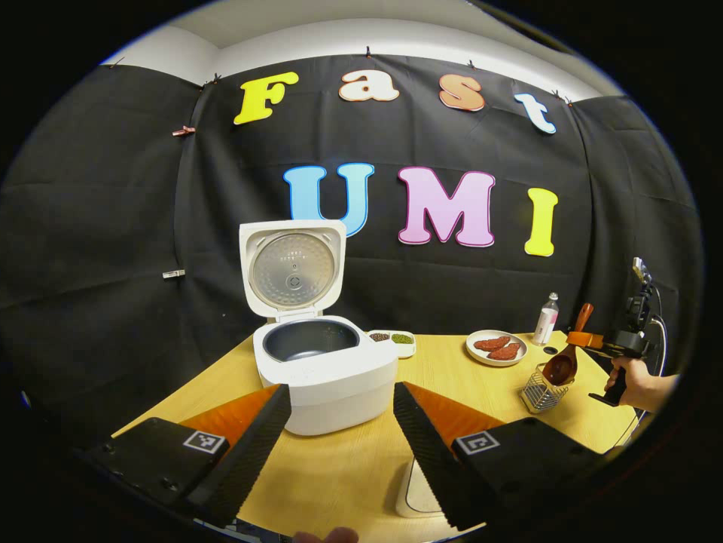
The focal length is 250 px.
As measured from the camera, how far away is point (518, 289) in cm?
80.6

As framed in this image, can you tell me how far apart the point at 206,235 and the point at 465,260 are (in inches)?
39.12

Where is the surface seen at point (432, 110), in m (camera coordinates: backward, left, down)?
(-0.684, -0.286, -0.681)

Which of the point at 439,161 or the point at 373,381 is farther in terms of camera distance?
the point at 439,161

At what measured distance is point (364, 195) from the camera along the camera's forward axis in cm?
79.4

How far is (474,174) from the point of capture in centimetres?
72.9

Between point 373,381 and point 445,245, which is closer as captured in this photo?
point 373,381

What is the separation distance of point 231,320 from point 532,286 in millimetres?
1263

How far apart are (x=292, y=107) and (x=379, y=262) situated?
78.1 centimetres

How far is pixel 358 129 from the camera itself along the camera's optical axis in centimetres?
73.9

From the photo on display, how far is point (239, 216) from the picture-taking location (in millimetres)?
813

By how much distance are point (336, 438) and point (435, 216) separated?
77.0 cm

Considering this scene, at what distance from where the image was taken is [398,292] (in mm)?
850

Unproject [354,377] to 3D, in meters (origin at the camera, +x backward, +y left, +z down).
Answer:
(-0.317, 0.007, 0.173)

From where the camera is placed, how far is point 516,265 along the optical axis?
0.787 meters

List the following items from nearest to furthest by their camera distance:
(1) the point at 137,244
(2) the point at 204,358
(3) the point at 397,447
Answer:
1. (3) the point at 397,447
2. (1) the point at 137,244
3. (2) the point at 204,358

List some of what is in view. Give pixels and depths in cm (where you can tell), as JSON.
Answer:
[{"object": "white container", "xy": [417, 494]}, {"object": "wooden spoon", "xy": [564, 366]}, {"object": "wooden table", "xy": [338, 467]}, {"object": "white rice cooker", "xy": [327, 377], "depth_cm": 30.2}, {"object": "small bottle", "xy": [546, 318]}, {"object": "wire chopstick holder", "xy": [539, 394]}]

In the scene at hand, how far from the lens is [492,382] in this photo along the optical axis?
47.9 centimetres
